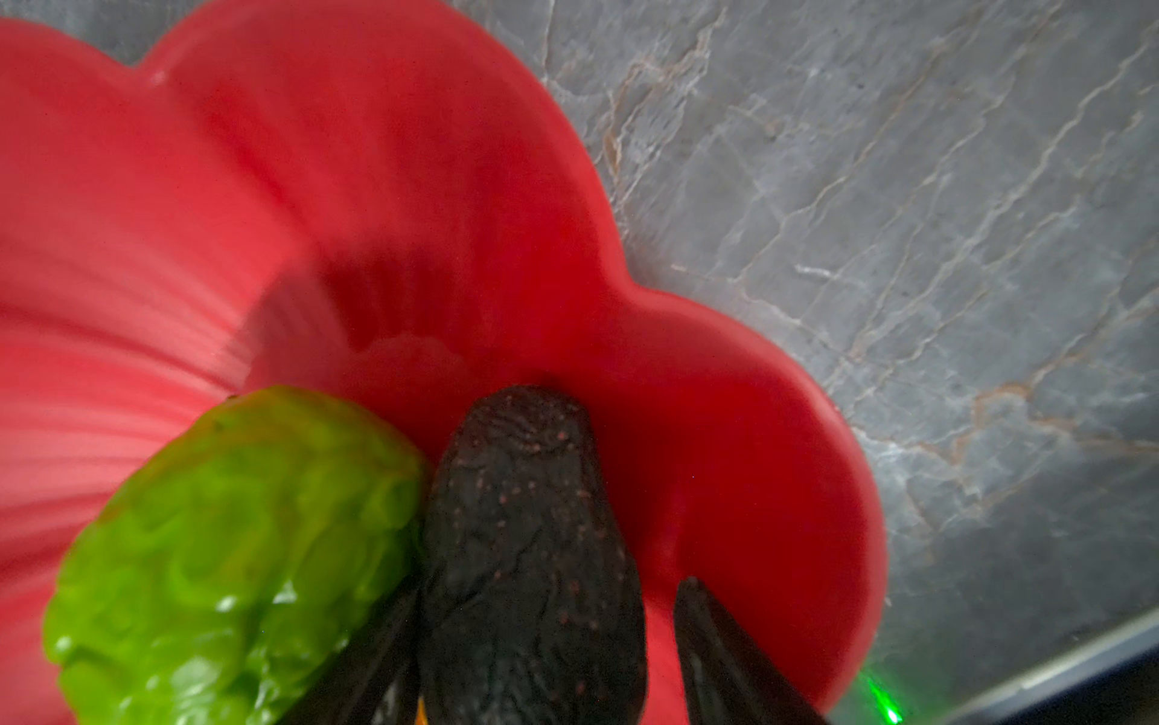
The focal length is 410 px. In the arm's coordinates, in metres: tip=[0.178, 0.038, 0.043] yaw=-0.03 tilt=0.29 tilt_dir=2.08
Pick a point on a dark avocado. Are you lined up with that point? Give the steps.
Dark avocado: at (533, 551)
Where the gripper would land: (549, 594)
Offset right in the image ≈ -0.002 m
Offset up in the image ≈ 0.019 m
Image right, in the arm's axes = (cos(yaw), sin(yaw)) = (cos(-0.03), sin(-0.03)) = (1.000, -0.030)
Image up, in the arm's axes = (-sin(yaw), cos(yaw)) = (0.030, 1.000)
Move = offset right × image right + offset up × image up = -0.002 × (1.000, -0.030) + 0.019 × (0.030, 1.000) = (-0.001, 0.019) m
New position = tip + move = (0.178, 0.038) + (-0.001, 0.019) = (0.177, 0.057) m
Length of the move = √((-0.001)² + 0.019²) = 0.019 m
Lined up (within 0.02 m)? 0.019 < 0.02, so yes
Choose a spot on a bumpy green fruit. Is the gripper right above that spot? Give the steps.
Bumpy green fruit: at (239, 551)
Where the gripper would land: (549, 594)
Offset right in the image ≈ -0.053 m
Offset up in the image ≈ 0.022 m
Image right, in the arm's axes = (cos(yaw), sin(yaw)) = (cos(-0.03), sin(-0.03)) = (1.000, -0.030)
Image up, in the arm's axes = (-sin(yaw), cos(yaw)) = (0.030, 1.000)
Move = offset right × image right + offset up × image up = -0.053 × (1.000, -0.030) + 0.022 × (0.030, 1.000) = (-0.052, 0.024) m
New position = tip + move = (0.178, 0.038) + (-0.052, 0.024) = (0.126, 0.062) m
Length of the move = √((-0.052)² + 0.024²) = 0.057 m
Lined up (within 0.02 m)? 0.057 ≥ 0.02, so no
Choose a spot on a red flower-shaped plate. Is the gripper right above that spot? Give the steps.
Red flower-shaped plate: at (376, 188)
Where the gripper would land: (549, 594)
Offset right in the image ≈ -0.039 m
Offset up in the image ≈ 0.085 m
Image right, in the arm's axes = (cos(yaw), sin(yaw)) = (cos(-0.03), sin(-0.03)) = (1.000, -0.030)
Image up, in the arm's axes = (-sin(yaw), cos(yaw)) = (0.030, 1.000)
Move = offset right × image right + offset up × image up = -0.039 × (1.000, -0.030) + 0.085 × (0.030, 1.000) = (-0.036, 0.086) m
New position = tip + move = (0.178, 0.038) + (-0.036, 0.086) = (0.142, 0.124) m
Length of the move = √((-0.036)² + 0.086²) = 0.093 m
Lined up (within 0.02 m)? 0.093 ≥ 0.02, so no
